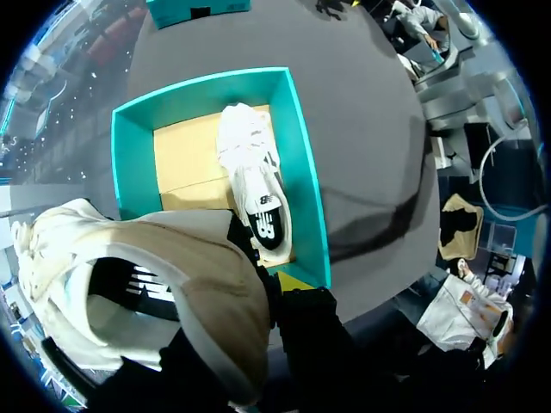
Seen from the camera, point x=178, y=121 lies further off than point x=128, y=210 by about 4.2 in.
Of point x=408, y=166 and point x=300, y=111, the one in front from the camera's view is point x=300, y=111.
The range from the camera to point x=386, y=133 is 16.5 in.
